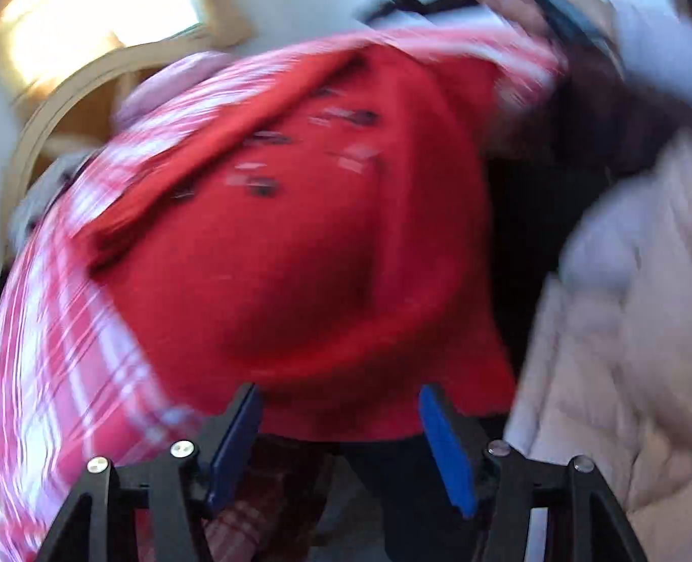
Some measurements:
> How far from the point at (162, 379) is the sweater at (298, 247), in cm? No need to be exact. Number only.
10
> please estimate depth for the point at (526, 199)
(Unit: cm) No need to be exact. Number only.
26
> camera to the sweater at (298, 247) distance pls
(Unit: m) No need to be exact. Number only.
0.16
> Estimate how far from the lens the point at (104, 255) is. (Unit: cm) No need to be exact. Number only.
21
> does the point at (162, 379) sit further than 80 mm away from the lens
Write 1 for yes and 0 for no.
1
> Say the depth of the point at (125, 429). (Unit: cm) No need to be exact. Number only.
11
